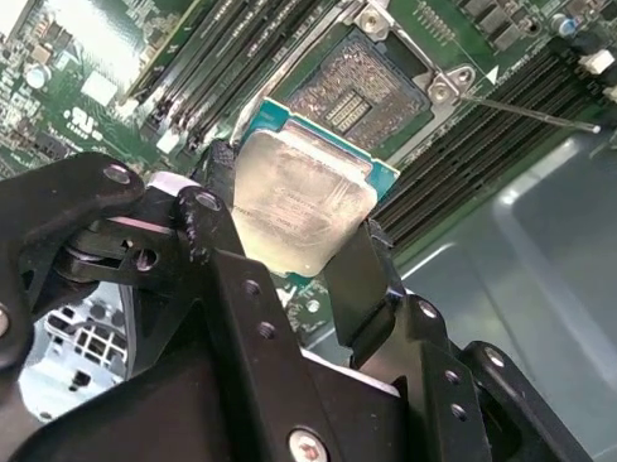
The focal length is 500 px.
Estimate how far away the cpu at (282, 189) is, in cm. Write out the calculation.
Real size ~ 4.1 cm
Edges: (235, 161), (352, 231)
Size in the image = sqrt((352 - 235)**2 + (231 - 161)**2) = 136 px
Depth = focal length * real size / size in the image = 500 * 4.1 / 136 = 15.1 cm
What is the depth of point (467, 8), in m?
0.207
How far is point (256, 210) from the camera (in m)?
0.148
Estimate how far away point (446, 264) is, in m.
0.264
